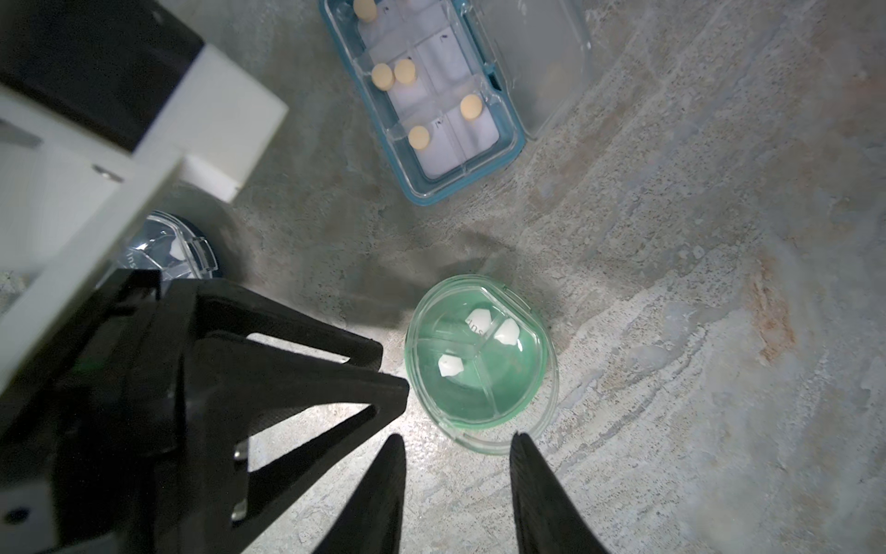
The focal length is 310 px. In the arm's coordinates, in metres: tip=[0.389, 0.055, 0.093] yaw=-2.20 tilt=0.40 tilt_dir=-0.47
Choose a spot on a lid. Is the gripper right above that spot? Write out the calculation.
Lid: pixel (481, 360)
Going straight down, the gripper lands at: (461, 361)
Gap right in the picture ≈ 0.011 m
Gap up in the picture ≈ 0.000 m
Picture right, in the arm's axes = (cos(yaw), sin(yaw)) = (cos(-2.20), sin(-2.20)) = (-0.589, -0.808)
Picture up, in the arm's axes = (-sin(yaw), cos(yaw)) = (0.808, -0.589)
Move = gap right * picture right + gap up * picture up = 0.011 * (-0.589, -0.808) + 0.000 * (0.808, -0.589) = (-0.006, -0.009) m
New position = tip + move = (0.389, 0.055) + (-0.006, -0.009) = (0.383, 0.046) m
Length of the move = sqrt((-0.006)^2 + (-0.009)^2) = 0.011 m
Lined up (within 0.02 m)? 0.011 < 0.02, so yes
